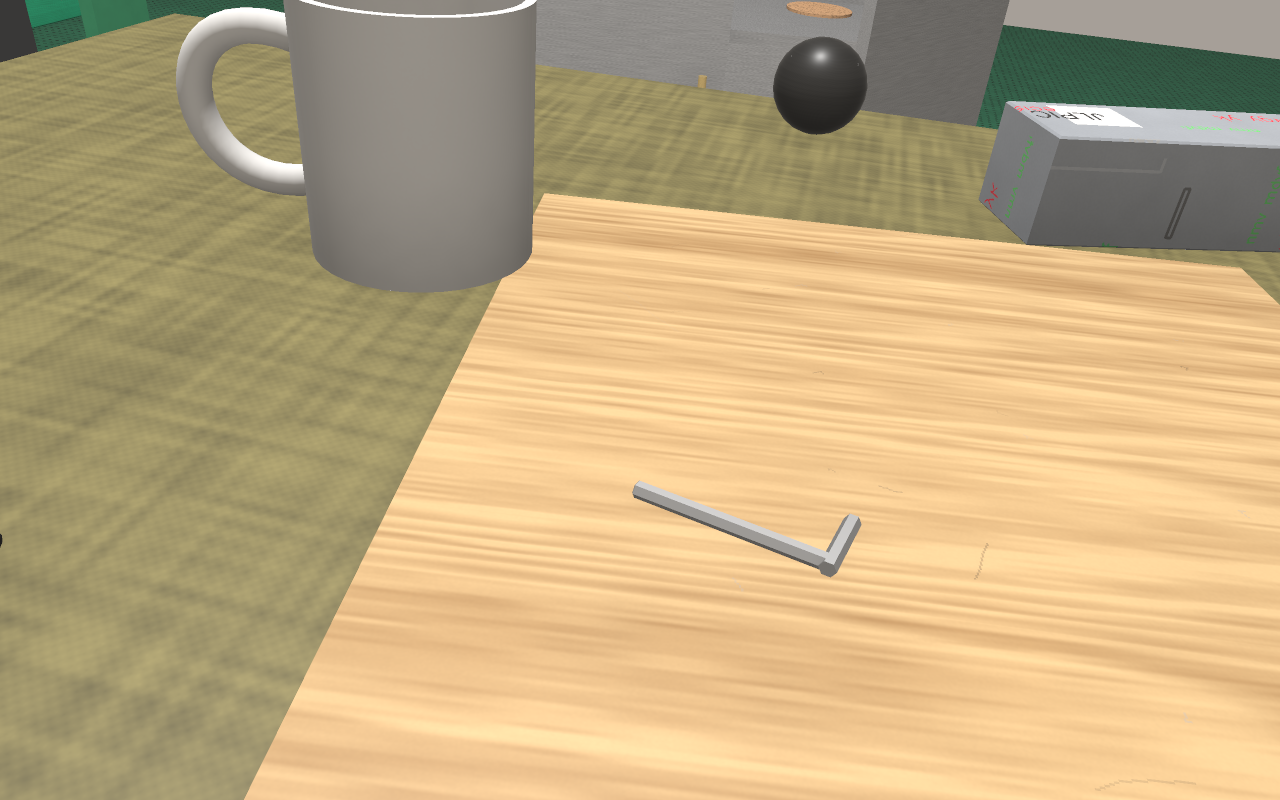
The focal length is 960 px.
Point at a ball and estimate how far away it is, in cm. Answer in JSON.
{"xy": [820, 85], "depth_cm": 42.1}
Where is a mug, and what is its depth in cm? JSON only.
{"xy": [392, 132], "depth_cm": 25.7}
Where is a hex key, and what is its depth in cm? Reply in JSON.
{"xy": [756, 532], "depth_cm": 19.8}
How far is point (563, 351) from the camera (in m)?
0.261
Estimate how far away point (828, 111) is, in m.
0.427
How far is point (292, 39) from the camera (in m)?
0.259
